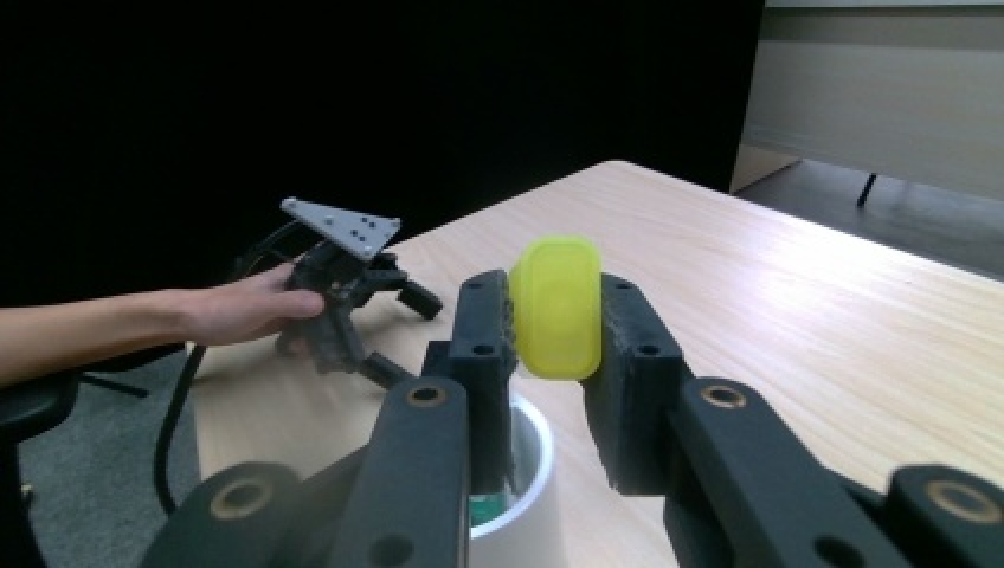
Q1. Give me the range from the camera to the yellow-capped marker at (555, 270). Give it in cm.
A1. It's roughly 9.4 centimeters from the lens.

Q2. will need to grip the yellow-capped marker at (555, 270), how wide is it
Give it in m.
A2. I'd say 0.015 meters.

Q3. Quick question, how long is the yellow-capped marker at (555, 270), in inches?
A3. I'd guess 1.0 inches.

